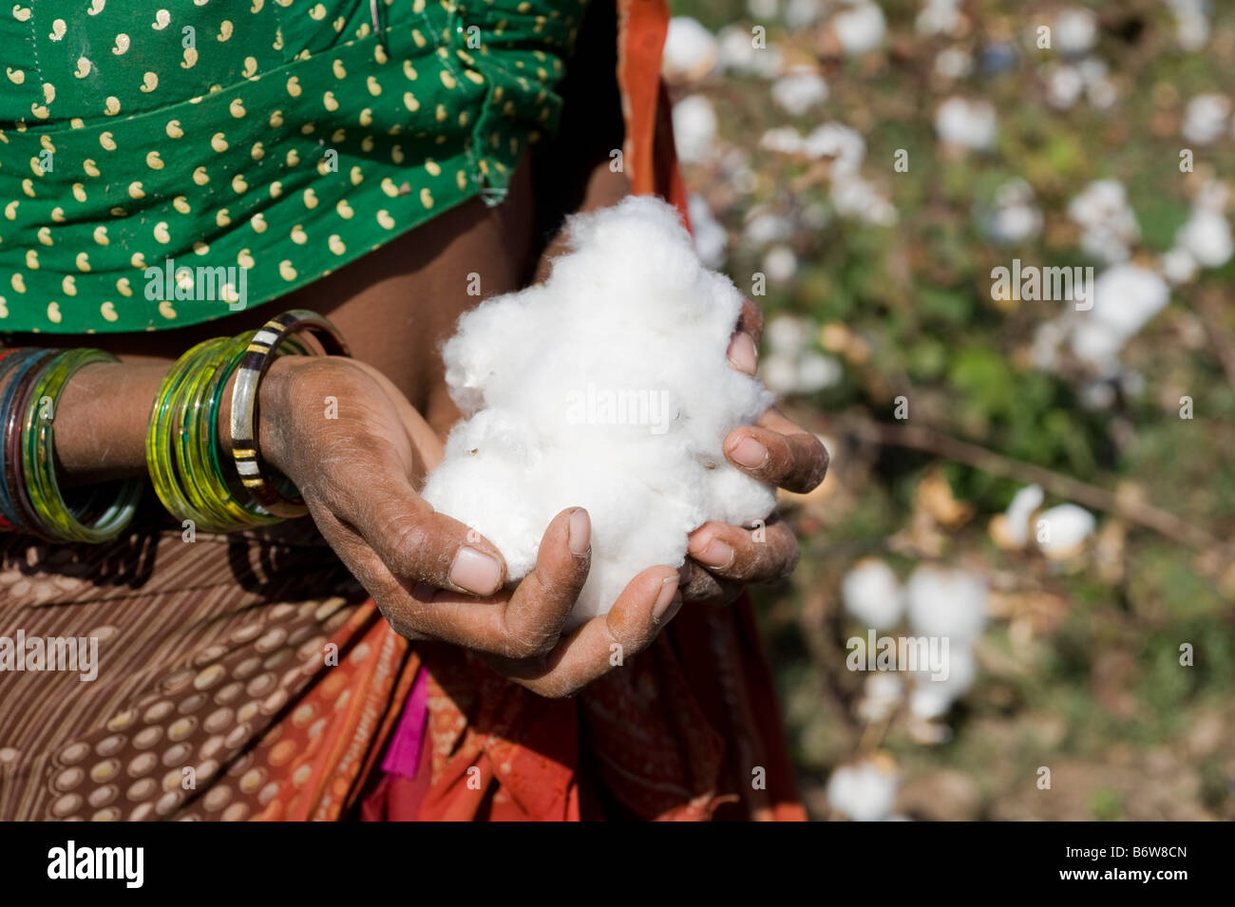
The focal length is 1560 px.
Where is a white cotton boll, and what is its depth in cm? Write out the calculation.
Location: (601, 404)
Opposite edges: (572, 622), (665, 204)
Size in pixels = sqrt((665 - 572)^2 + (622 - 204)^2) = 428 px
Actual size ≈ 14.4 cm
Depth = focal length * actual size / size in pixels = 1560 * 14.4 / 428 = 52.5 cm
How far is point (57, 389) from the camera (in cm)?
52.1
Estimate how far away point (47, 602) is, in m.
0.547
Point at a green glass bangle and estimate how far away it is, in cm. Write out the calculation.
Location: (198, 441)
Opposite edges: (193, 349), (202, 530)
Size in pixels = sqrt((202 - 193)^2 + (530 - 349)^2) = 181 px
Actual size ≈ 5.9 cm
Depth = focal length * actual size / size in pixels = 1560 * 5.9 / 181 = 50.9 cm
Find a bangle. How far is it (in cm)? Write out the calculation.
Location: (251, 407)
Opposite edges: (254, 496), (291, 311)
Size in pixels = sqrt((291 - 254)^2 + (496 - 311)^2) = 189 px
Actual size ≈ 6.2 cm
Depth = focal length * actual size / size in pixels = 1560 * 6.2 / 189 = 51.2 cm
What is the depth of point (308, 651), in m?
0.585
